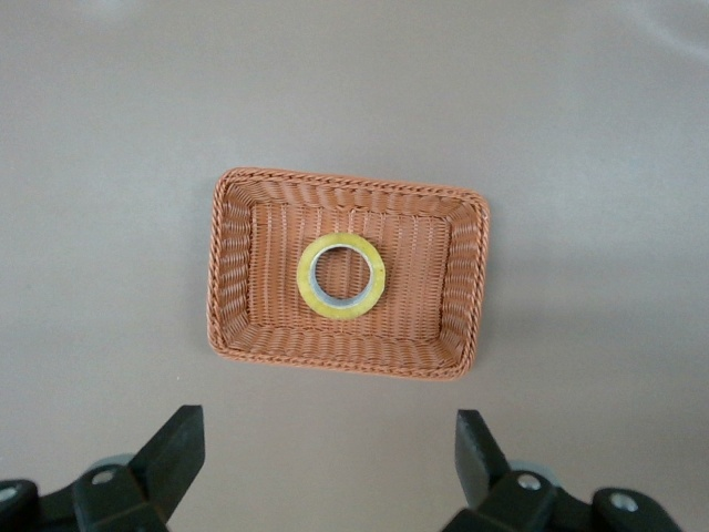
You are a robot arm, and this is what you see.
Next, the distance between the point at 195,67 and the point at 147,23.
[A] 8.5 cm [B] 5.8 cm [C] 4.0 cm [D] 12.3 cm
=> [A] 8.5 cm
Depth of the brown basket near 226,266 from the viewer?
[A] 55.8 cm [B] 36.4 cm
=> [A] 55.8 cm
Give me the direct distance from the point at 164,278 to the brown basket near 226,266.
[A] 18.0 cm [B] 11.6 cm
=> [B] 11.6 cm
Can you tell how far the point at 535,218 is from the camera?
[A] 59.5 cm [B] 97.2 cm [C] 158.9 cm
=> [A] 59.5 cm
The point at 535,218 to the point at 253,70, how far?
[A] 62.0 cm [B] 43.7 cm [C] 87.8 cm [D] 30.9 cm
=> [B] 43.7 cm
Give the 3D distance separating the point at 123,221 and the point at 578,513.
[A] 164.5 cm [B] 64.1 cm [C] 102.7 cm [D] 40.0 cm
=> [B] 64.1 cm
